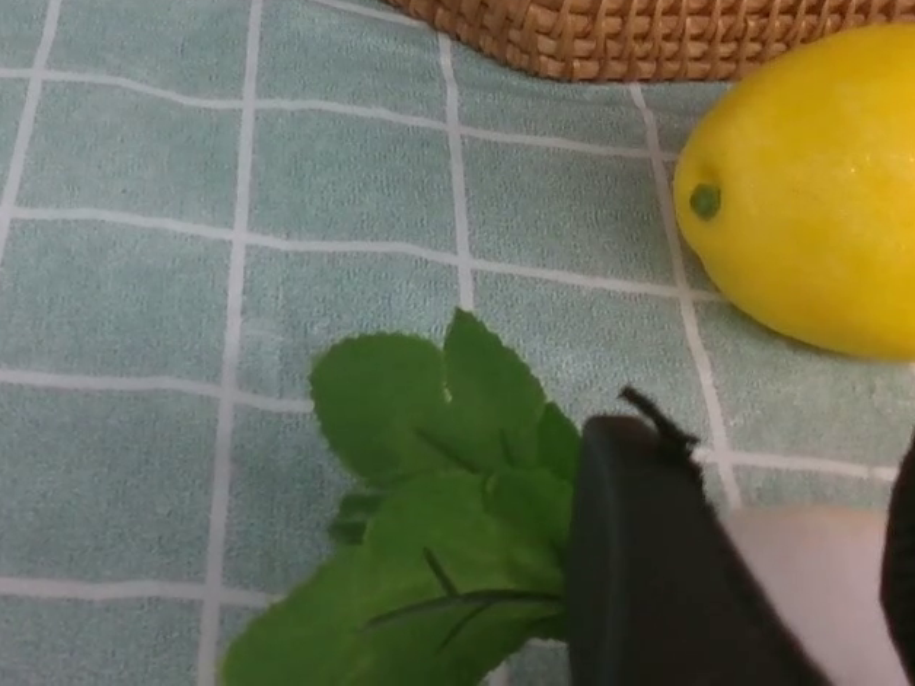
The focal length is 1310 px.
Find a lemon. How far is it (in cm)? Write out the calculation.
Position in the image: (901, 191)
Endpoints: (899, 24), (899, 360)
Apparent size = 360 - 24 = 336 px
True size ~ 6.3 cm
Distance = focal length * true size / apparent size = 1310 * 6.3 / 336 = 24.6 cm
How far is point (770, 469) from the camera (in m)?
0.250
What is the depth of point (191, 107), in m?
0.295
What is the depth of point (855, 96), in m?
0.236
